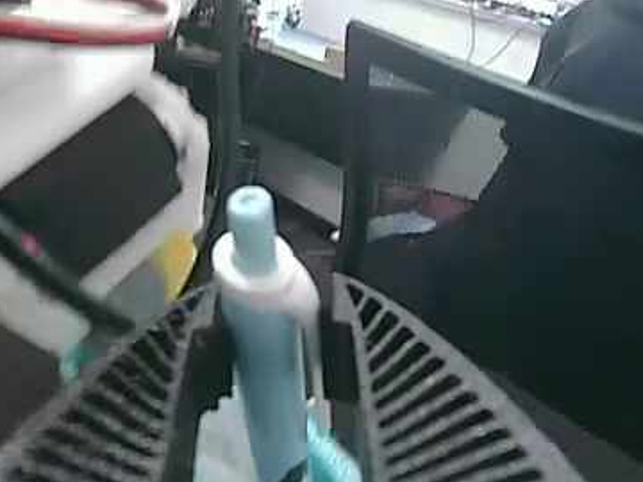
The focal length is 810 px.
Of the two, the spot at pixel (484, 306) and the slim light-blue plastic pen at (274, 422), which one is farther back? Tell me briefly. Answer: It's the spot at pixel (484, 306).
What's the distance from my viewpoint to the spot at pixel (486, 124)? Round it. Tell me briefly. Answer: The spot at pixel (486, 124) sits about 73cm away.
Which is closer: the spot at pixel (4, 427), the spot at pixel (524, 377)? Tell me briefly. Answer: Closer: the spot at pixel (4, 427)
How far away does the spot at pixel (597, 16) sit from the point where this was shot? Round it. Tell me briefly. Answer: The spot at pixel (597, 16) sits about 81cm away.
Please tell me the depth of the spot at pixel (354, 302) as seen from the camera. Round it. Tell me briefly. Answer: Roughly 13cm.
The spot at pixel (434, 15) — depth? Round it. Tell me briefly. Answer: Close to 262cm.
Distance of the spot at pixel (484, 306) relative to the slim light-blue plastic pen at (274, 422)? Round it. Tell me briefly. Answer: They're about 68cm apart.
